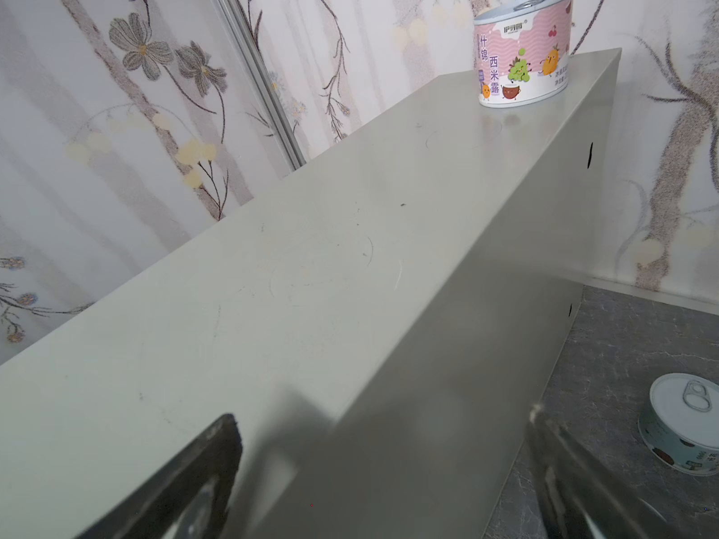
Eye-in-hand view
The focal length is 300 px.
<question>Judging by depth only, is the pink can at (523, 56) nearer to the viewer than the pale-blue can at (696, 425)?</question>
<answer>Yes</answer>
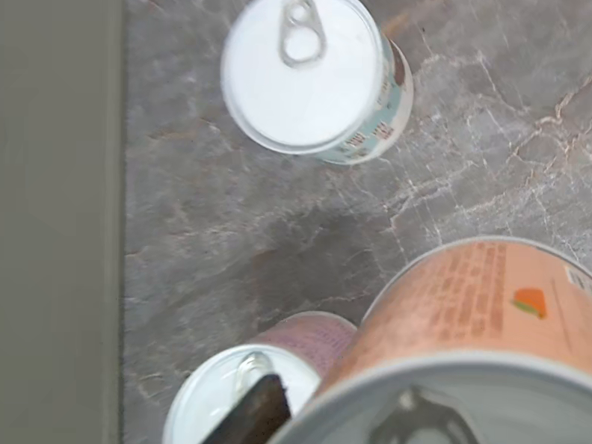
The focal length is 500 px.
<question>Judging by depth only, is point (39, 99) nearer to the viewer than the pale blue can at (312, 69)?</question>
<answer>No</answer>
